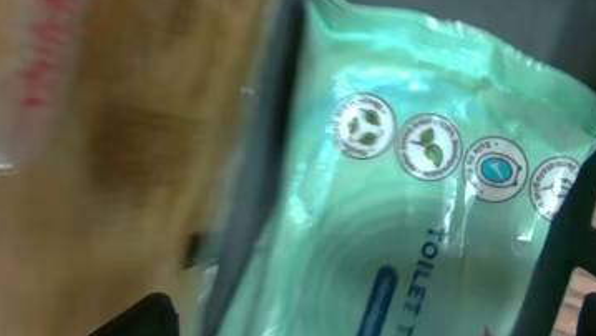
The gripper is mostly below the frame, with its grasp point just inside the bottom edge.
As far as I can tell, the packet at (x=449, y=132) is 11.5 cm from the camera.
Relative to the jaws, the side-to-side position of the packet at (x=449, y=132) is 1.8 cm right.
